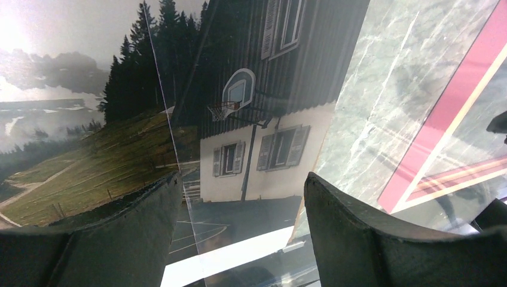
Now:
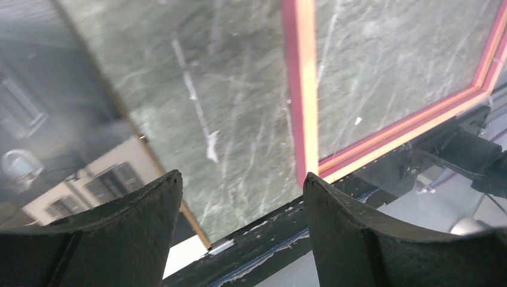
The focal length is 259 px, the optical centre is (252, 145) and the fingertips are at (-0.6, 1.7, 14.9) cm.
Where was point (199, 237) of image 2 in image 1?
[293, 228]
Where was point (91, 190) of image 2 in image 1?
[264, 144]
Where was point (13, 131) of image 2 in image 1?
[265, 48]
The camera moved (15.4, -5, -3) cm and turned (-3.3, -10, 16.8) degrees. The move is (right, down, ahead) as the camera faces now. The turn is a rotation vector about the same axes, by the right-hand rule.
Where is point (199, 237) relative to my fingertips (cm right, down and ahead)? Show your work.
In image 1: (293, 228)
Lens distortion: small
Corrected for the turn = (293, 228) rotated by (3.3, 10, -16.8) degrees = (361, 193)
Parallax in x = 361 - 199 = 162 px
Pixels from centre = 361 - 252 = 109 px
Depth = (focal length × move right - pixels from centre × move ahead) / parallax = (259 × 15.4 - 109 × (-3)) / 162 = (3988.6 - (-327)) / 162 = 4315.6 / 162 = 26.6 cm
Right of the camera = (x - centre x) × depth / focal length = (199 - 252) × 26.6 / 259 = -5.4 cm
Down from the camera = (y - centre y) × depth / focal length = (237 - 145) × 26.6 / 259 = 9.4 cm
From the fingertips = (right, down, depth) - fingertips = (-5.4, 9.4, 26.6) - (-0.6, 1.7, 14.9) = (-4.8, 7.7, 11.7) cm
Between the fingers? no
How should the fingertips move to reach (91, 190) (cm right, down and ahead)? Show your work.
In image 1: (264, 144)
Lens distortion: small
Corrected for the turn = (264, 144) rotated by (3.3, 10, -16.8) degrees = (307, 119)
Parallax in x = 307 - 91 = 216 px
Pixels from centre = 307 - 252 = 55 px
Depth = (focal length × move right - pixels from centre × move ahead) / parallax = (259 × 15.4 - 55 × (-3)) / 216 = (3988.6 - (-165)) / 216 = 4153.6 / 216 = 19.2 cm
Right of the camera = (x - centre x) × depth / focal length = (91 - 252) × 19.2 / 259 = -11.9 cm
Down from the camera = (y - centre y) × depth / focal length = (190 - 145) × 19.2 / 259 = 3.3 cm
From the fingertips = (right, down, depth) - fingertips = (-11.9, 3.3, 19.2) - (-0.6, 1.7, 14.9) = (-11.3, 1.6, 4.3) cm
Between the fingers? no
